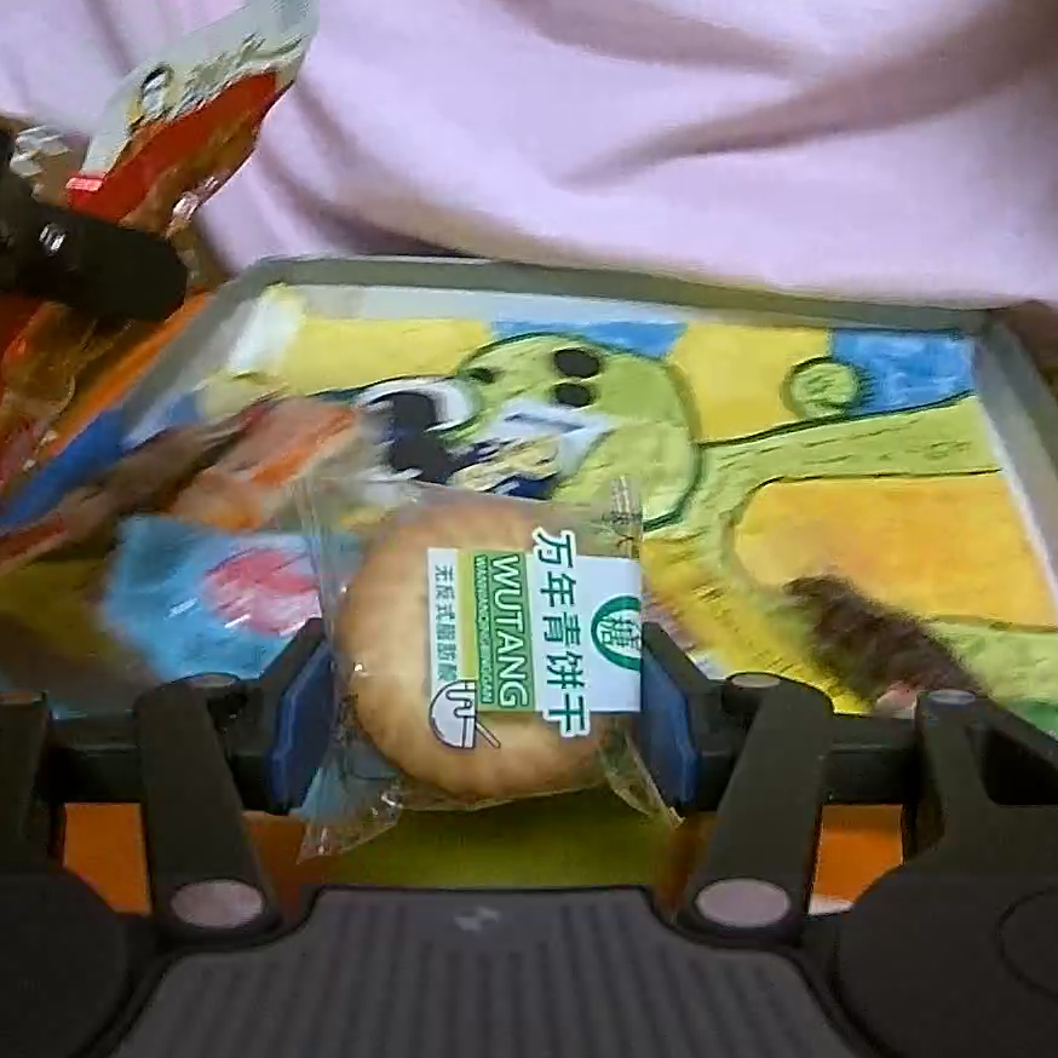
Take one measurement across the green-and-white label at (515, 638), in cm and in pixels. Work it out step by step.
Physical span ≈ 3.0 cm
Edge pixels: (430, 638), (639, 638)
Span in the image = 639 - 430 = 209 px
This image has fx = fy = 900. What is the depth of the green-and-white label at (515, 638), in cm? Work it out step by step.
Depth = focal length * physical span / span in the image = 900 * 3.0 / 209 = 12.9 cm
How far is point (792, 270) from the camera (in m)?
0.370
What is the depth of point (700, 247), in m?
0.381
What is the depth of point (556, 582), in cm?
12.9
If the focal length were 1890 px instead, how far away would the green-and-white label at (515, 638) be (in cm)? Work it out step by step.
Depth = focal length * physical span / span in the image = 1890 * 3.0 / 209 = 27.1 cm
